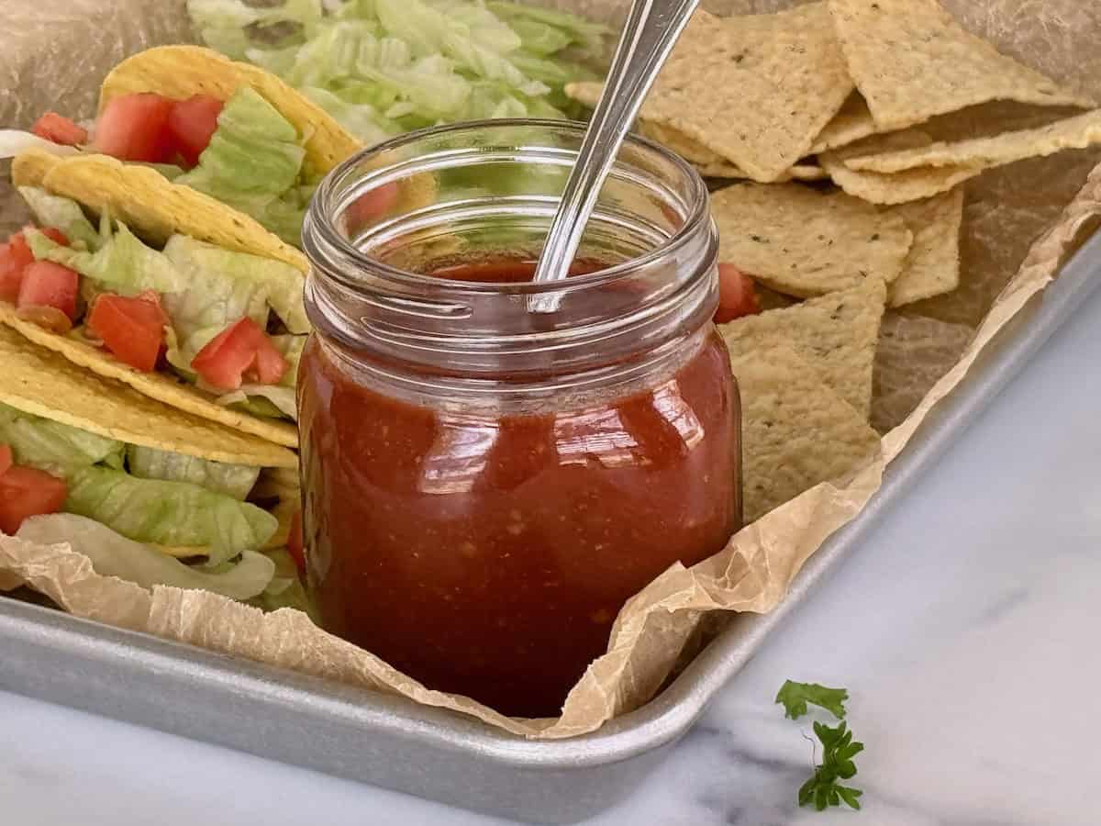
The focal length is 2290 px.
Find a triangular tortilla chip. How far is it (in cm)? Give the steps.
Location: (806, 237)
Opposite edges: (716, 221), (905, 254)
Apparent size = √((905 − 716)² + (254 − 221)²) = 192 px
Physical size ≈ 4.2 cm
Depth = focal length × physical size / apparent size = 2290 × 4.2 / 192 = 50.1 cm
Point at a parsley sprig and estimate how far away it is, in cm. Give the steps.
Location: (830, 743)
Opposite edges: (810, 683), (839, 805)
Apparent size = √((839 − 810)² + (805 − 683)²) = 125 px
Physical size ≈ 2.0 cm
Depth = focal length × physical size / apparent size = 2290 × 2.0 / 125 = 36.6 cm
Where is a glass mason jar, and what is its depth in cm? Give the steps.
Location: (506, 403)
Opposite edges: (492, 703), (523, 121)
Apparent size = √((523 − 492)² + (703 − 121)²) = 583 px
Physical size ≈ 9.1 cm
Depth = focal length × physical size / apparent size = 2290 × 9.1 / 583 = 35.7 cm
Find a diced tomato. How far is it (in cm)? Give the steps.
Location: (240, 358)
Opposite edges: (192, 360), (282, 354)
Apparent size = √((282 − 192)² + (360 − 354)²) = 90 px
Physical size ≈ 1.7 cm
Depth = focal length × physical size / apparent size = 2290 × 1.7 / 90 = 43.3 cm
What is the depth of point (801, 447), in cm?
42.3
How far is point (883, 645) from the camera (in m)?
0.397
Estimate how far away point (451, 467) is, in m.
0.349
